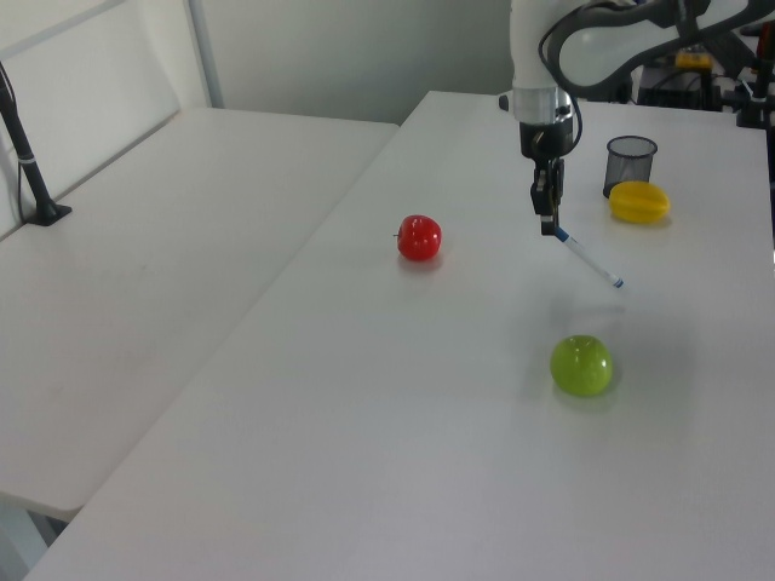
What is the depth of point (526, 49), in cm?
97.8
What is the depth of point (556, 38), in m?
0.892
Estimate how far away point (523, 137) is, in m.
1.056
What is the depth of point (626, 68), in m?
0.865
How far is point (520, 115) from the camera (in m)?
1.034
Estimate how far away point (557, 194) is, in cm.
108.1
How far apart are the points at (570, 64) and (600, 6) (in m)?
0.096
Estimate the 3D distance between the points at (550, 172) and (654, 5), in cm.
27.9
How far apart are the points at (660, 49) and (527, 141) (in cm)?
24.4
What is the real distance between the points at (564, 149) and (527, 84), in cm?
10.9
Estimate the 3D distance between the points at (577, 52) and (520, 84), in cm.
15.0
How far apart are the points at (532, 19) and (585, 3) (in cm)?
6.9
